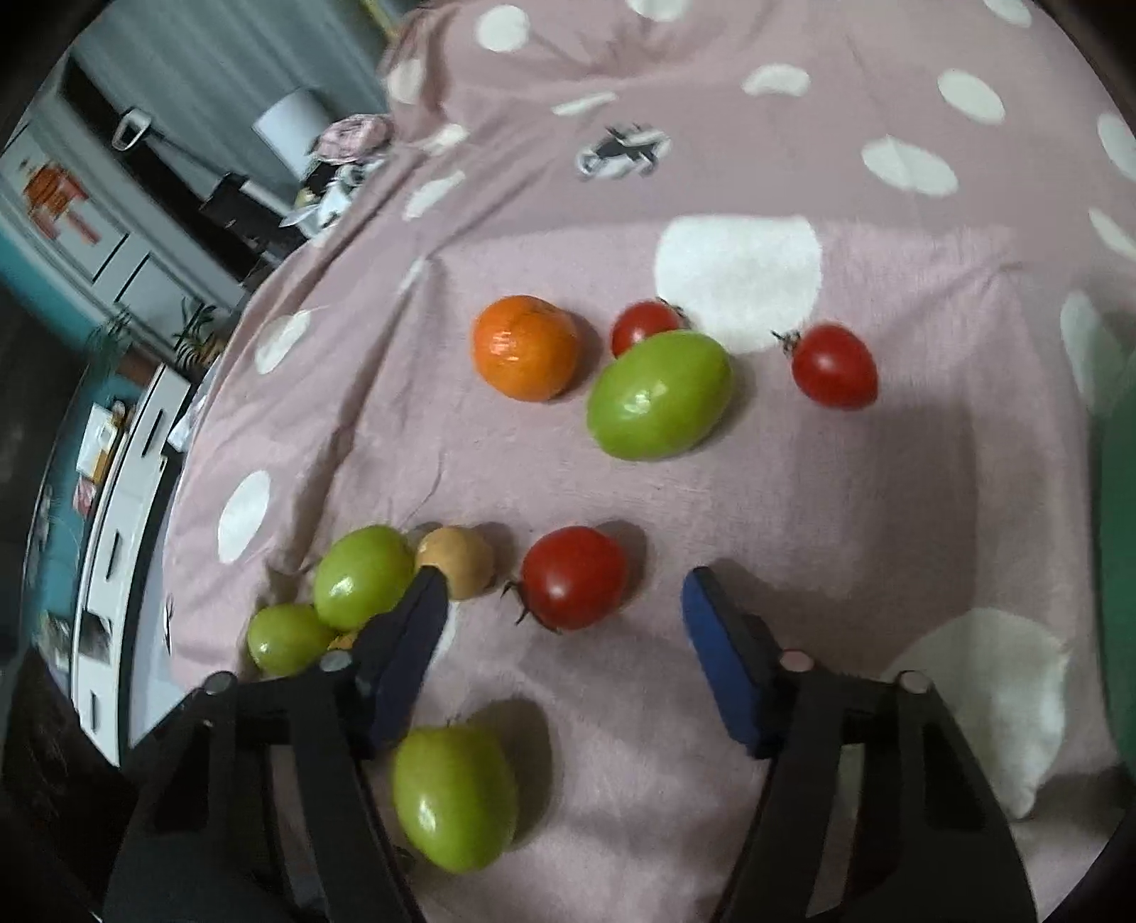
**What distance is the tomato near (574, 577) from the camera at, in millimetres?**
Looks like 116 mm.

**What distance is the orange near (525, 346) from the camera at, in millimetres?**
Looks like 150 mm.

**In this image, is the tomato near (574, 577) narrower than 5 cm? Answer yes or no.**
Yes

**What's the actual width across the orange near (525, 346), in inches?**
Approximately 1.7 in.

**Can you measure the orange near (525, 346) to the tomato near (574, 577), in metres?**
0.082 m

